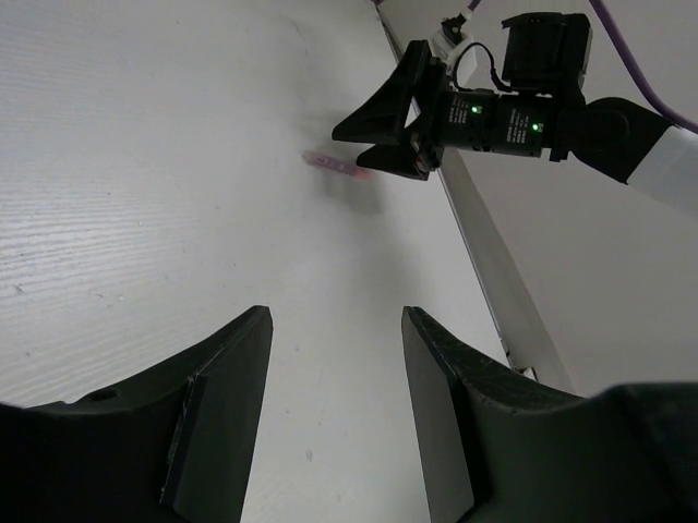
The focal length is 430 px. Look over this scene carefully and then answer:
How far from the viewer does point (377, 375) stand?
1.410 feet

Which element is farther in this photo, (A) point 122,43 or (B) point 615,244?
(B) point 615,244

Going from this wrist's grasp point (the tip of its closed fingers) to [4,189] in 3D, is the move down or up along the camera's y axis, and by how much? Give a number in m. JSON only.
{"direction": "up", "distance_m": 0.058}

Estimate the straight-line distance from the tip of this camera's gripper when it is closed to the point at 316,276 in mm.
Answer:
254

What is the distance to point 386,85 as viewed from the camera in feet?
1.37

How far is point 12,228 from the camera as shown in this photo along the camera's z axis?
224 mm

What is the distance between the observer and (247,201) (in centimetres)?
36.0

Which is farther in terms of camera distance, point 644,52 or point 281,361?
point 644,52

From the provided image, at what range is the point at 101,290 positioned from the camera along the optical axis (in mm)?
249

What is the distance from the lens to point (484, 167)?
29.53 inches

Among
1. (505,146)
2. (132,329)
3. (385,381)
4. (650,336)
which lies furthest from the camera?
(650,336)

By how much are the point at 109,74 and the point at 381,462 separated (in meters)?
0.38

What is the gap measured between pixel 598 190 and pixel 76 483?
0.78 m

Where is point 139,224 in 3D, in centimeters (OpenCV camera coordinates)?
(-14.0, -2.8, 27.9)

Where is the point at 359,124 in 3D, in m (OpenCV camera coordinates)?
(0.007, -0.144, 0.430)

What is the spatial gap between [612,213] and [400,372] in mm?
468

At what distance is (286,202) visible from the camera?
0.40 m

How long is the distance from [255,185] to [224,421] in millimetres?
303

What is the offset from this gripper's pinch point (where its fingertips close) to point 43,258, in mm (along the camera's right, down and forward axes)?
(-163, -21, 81)

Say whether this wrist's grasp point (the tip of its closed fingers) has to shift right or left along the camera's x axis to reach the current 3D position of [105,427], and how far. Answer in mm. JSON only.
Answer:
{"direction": "left", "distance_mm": 24}

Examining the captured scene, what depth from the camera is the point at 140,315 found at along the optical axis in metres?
0.26

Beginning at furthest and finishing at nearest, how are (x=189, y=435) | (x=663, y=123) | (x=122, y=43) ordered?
(x=663, y=123), (x=122, y=43), (x=189, y=435)

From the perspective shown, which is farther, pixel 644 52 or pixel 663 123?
pixel 644 52

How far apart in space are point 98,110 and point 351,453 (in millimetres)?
327

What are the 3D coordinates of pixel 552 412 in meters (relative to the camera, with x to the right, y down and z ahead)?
(0.020, 0.015, 0.043)

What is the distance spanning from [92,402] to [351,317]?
1.178ft

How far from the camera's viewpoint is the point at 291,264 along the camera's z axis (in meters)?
0.38
